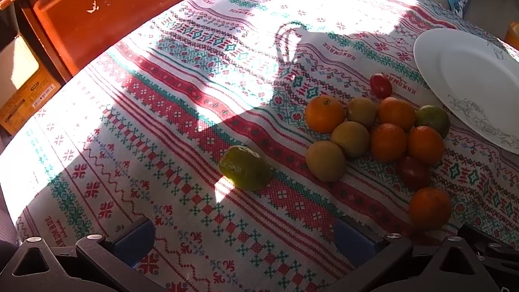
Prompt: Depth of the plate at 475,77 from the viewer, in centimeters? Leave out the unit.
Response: 22.7

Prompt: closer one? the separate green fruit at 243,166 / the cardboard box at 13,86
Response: separate green fruit

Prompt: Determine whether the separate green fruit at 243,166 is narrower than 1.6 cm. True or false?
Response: false

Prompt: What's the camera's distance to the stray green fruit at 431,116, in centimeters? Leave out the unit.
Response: 18.4

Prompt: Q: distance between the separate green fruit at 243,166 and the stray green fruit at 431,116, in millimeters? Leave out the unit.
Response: 154

